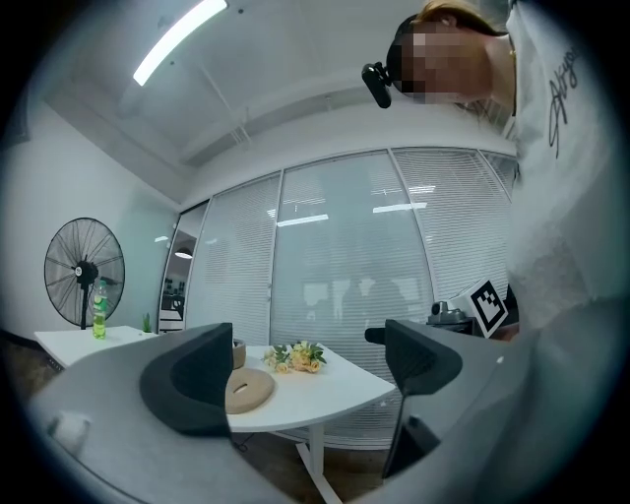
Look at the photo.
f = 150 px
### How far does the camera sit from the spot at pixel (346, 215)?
about 108.4 cm

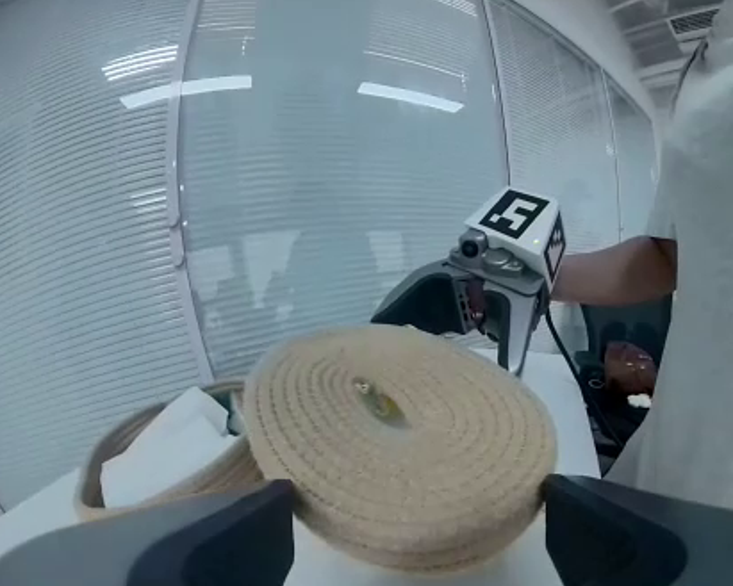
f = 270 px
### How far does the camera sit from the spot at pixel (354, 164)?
about 77.6 cm

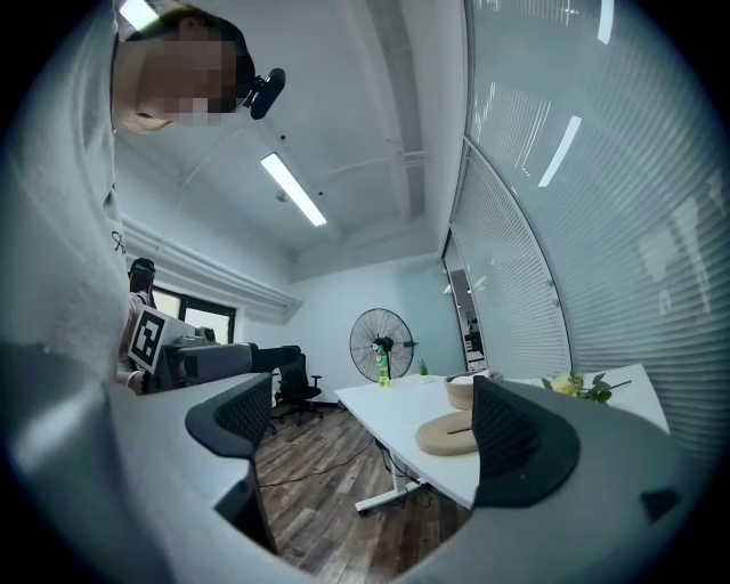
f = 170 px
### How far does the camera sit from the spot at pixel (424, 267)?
about 286.4 cm

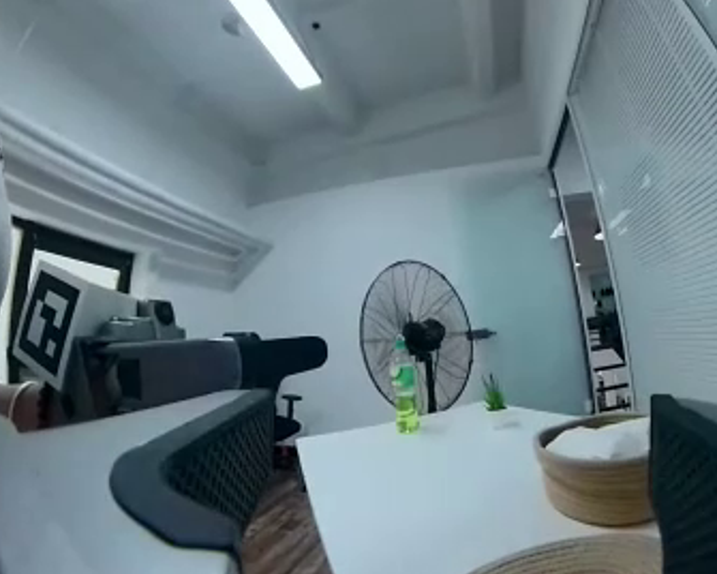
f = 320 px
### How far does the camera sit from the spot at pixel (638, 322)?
about 109.0 cm

